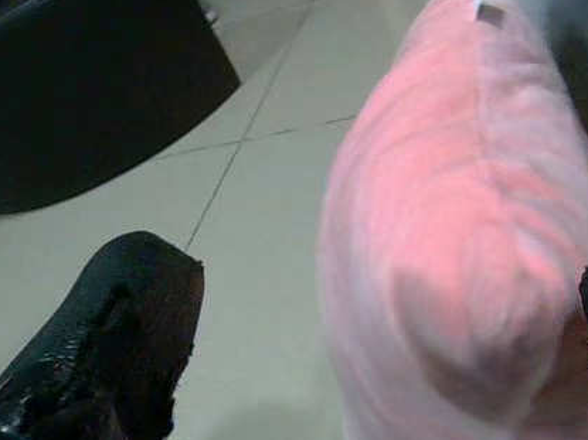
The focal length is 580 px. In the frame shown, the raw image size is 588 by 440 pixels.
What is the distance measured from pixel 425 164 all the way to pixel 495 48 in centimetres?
9.8

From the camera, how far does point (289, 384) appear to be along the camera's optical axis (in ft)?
2.05

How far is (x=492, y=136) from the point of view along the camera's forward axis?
186 millimetres

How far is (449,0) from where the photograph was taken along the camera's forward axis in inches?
11.41

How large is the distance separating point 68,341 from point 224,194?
87.5 centimetres

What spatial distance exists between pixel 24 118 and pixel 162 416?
108.8 centimetres

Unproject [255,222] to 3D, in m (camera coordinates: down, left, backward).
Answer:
(0.004, 0.054, -0.859)

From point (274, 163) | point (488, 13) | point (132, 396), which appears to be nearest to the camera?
point (132, 396)

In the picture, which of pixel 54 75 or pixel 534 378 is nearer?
pixel 534 378

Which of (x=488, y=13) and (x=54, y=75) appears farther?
(x=54, y=75)

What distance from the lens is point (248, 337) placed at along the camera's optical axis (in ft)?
2.29

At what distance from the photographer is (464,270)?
5.75 inches

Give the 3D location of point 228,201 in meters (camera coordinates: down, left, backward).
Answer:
(-0.029, 0.100, -0.922)

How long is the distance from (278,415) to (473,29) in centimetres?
46.2

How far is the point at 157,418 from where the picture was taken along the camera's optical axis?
0.08 metres

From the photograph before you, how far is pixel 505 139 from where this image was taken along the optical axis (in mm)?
184

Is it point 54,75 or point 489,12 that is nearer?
point 489,12

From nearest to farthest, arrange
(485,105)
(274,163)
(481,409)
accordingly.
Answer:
1. (481,409)
2. (485,105)
3. (274,163)

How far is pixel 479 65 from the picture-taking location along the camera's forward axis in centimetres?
23.2

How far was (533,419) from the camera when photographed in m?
0.16

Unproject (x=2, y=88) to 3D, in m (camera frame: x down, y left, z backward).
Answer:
(-0.223, 0.489, -1.020)

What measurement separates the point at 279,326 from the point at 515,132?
1.740 ft
